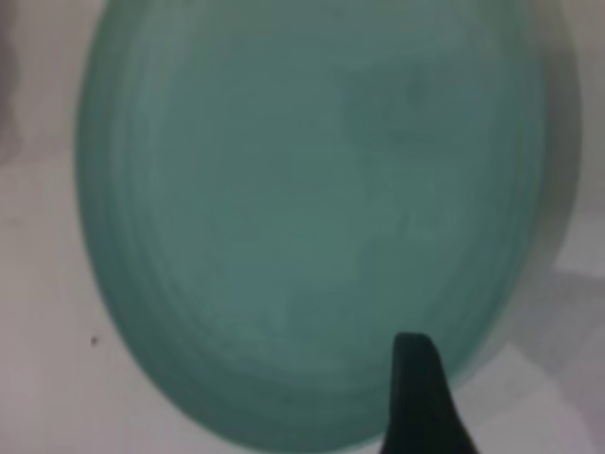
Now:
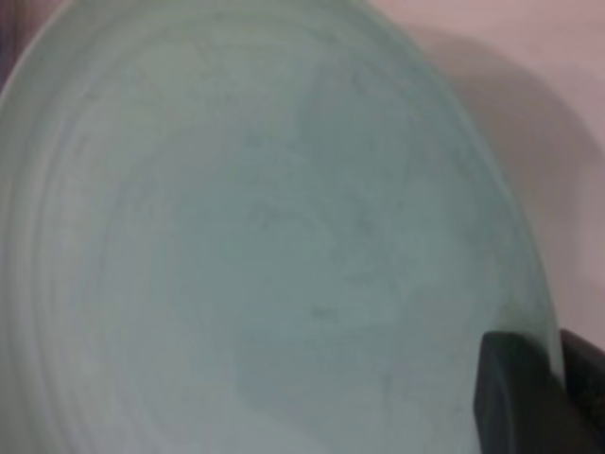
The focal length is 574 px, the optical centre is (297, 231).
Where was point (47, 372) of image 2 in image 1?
out of view
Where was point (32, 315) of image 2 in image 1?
out of view
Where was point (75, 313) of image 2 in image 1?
out of view
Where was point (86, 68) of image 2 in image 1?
out of view
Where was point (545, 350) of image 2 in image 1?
on the gripper
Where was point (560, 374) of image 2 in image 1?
on the gripper
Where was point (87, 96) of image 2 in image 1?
out of view
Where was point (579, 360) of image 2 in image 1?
on the gripper
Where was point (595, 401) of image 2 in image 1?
on the gripper
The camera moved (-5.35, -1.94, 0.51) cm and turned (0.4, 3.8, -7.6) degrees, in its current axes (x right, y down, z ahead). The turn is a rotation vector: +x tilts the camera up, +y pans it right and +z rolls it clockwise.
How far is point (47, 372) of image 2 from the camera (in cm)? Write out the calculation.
Same point in image 1: out of view, so can't triangulate
Depth ≈ 21.9 cm
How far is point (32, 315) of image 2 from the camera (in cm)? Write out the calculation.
Same point in image 1: out of view, so can't triangulate
Depth ≈ 22.0 cm
